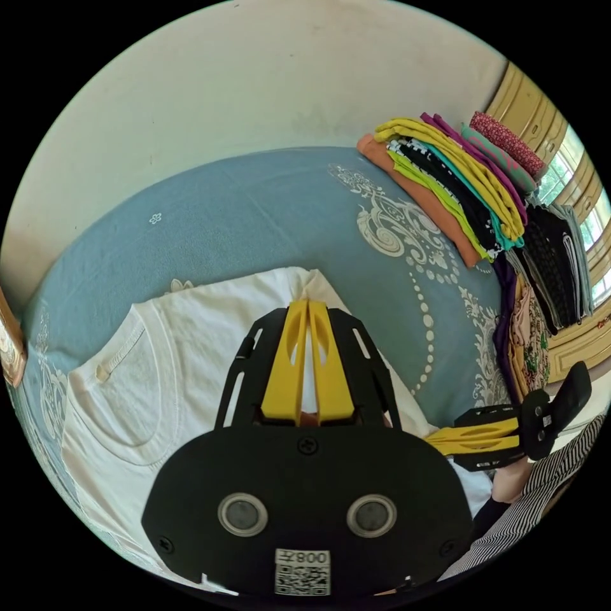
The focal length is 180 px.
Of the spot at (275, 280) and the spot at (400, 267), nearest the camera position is the spot at (275, 280).
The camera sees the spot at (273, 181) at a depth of 288 mm.
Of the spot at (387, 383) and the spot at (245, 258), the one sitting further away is the spot at (245, 258).
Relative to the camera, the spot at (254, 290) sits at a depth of 203 mm.
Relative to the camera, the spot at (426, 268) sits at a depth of 284 mm.
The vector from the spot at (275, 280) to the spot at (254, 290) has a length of 28 mm.
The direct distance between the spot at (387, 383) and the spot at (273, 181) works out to 370 mm.
